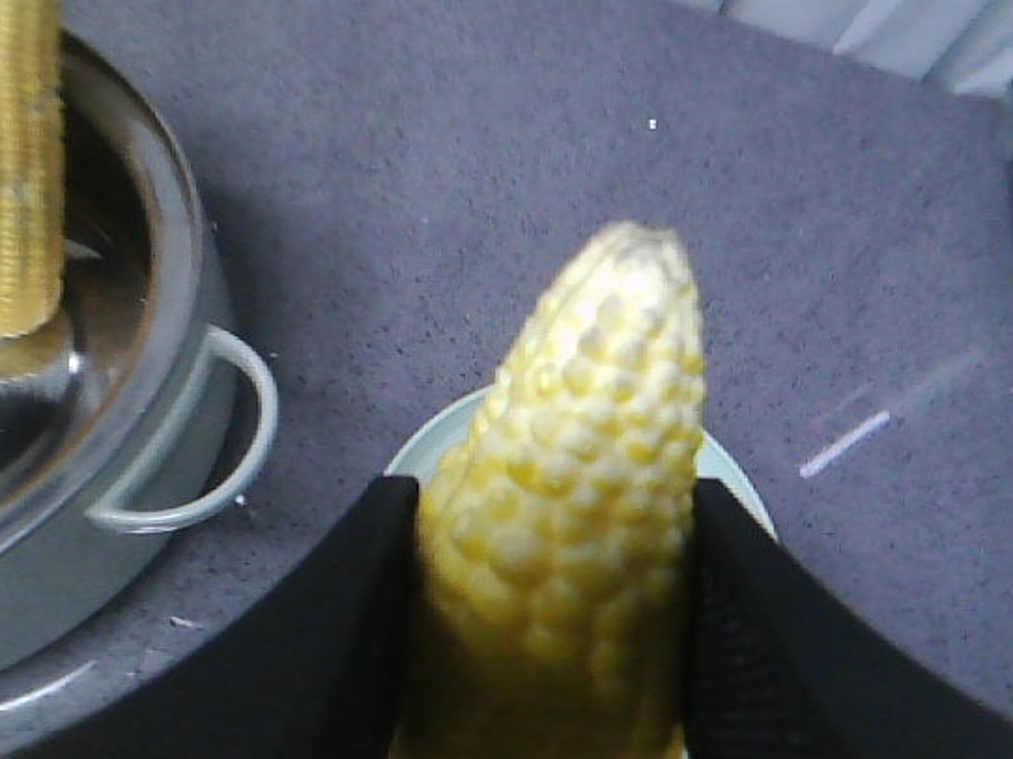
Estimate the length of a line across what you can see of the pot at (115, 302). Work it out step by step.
Actual size ≈ 19.8 cm
Edges: (115, 71), (115, 593)
Apparent size = 593 - 71 = 522 px
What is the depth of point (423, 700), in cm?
11.3
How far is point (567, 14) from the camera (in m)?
0.62
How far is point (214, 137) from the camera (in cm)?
50.8
